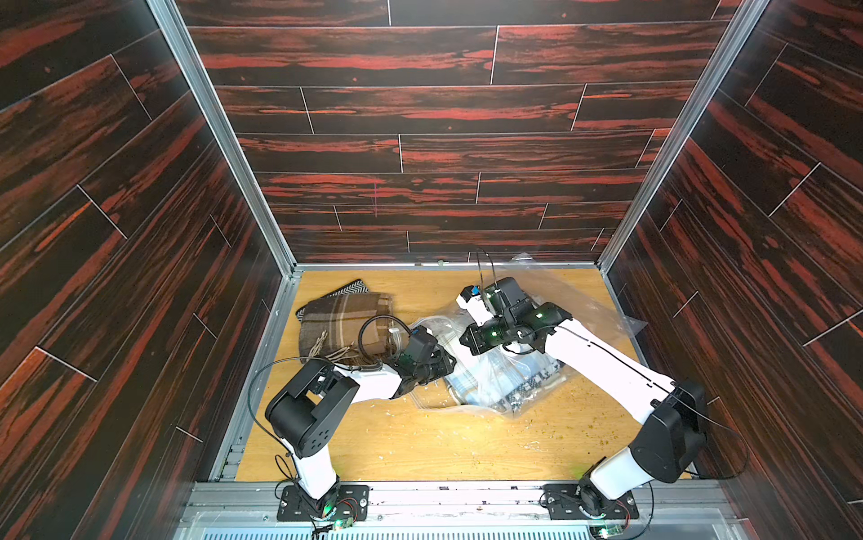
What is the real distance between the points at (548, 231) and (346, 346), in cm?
76.7
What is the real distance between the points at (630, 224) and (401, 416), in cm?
94.7
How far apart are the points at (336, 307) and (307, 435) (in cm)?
60.8
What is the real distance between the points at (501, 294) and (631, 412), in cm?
27.8
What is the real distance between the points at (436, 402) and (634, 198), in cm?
87.1
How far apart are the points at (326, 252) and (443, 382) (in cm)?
66.3
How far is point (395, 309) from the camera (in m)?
1.114
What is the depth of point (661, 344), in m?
0.955
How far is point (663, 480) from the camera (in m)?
0.461
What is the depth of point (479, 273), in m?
0.728
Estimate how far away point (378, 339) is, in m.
0.981
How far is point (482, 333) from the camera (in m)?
0.706
